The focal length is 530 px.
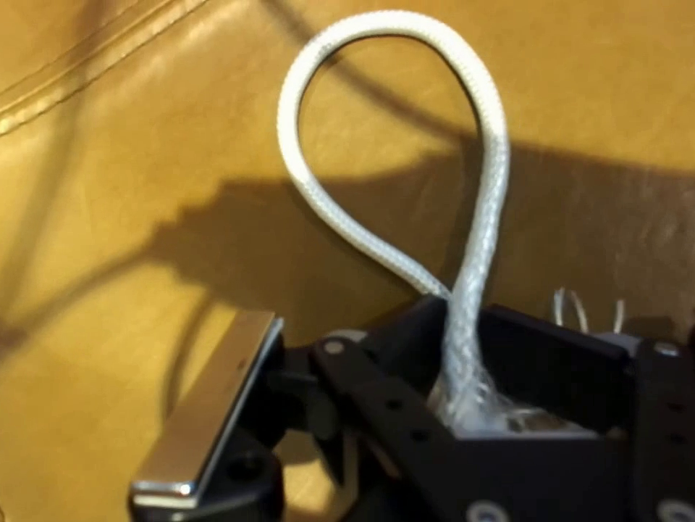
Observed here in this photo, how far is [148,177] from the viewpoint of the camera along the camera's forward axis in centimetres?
16.9

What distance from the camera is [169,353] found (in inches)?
6.48

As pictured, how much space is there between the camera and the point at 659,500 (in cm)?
6.8

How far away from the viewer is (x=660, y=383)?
0.10 m

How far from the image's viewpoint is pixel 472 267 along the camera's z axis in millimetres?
150

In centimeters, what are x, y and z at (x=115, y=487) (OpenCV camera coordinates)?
(-7.0, 6.8, 16.2)

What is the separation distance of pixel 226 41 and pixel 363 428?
13.2 centimetres

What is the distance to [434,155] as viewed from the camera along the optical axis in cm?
16.1

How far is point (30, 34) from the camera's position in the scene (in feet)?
0.57

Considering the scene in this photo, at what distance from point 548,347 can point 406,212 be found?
58mm

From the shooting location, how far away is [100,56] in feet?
0.56

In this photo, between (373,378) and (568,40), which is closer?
(373,378)

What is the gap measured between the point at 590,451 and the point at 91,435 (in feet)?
0.47

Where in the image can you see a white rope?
(494, 160)

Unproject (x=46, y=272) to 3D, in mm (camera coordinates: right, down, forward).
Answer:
(-93, 4, 167)

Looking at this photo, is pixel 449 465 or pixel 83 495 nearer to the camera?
pixel 449 465

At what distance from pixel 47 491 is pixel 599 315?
172mm

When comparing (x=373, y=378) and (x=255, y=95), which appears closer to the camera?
(x=373, y=378)
